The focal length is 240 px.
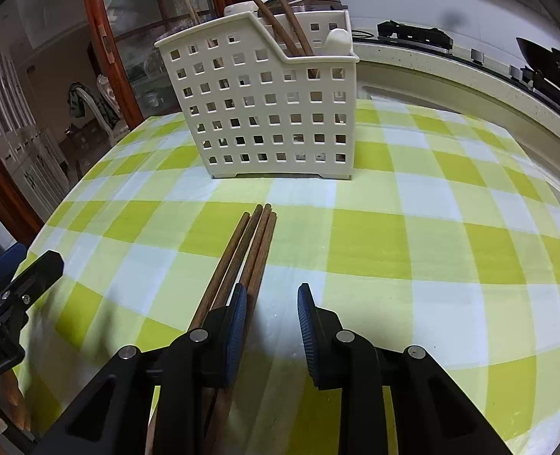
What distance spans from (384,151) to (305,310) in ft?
0.672

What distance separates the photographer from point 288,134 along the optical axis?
0.180 m

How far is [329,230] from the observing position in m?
0.168

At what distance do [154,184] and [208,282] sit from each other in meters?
0.169

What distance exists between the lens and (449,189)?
18.0 centimetres

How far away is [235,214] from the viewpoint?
0.637ft

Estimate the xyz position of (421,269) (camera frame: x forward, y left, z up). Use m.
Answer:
(0.136, -0.094, -0.027)

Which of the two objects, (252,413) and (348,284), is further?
(348,284)

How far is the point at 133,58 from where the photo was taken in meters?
1.638

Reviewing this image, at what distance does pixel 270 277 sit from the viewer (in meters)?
0.150

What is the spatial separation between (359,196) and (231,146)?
0.118 meters

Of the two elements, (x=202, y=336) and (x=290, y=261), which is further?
(x=290, y=261)

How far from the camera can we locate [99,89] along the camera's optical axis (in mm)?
1887

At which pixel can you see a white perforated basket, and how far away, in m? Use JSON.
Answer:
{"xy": [269, 107], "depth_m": 0.164}

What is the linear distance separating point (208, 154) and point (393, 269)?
0.185 meters

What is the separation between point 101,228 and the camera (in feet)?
0.709

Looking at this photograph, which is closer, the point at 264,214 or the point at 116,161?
the point at 264,214

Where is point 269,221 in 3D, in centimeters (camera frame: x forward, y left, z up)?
(17.8, 0.8, 0.4)
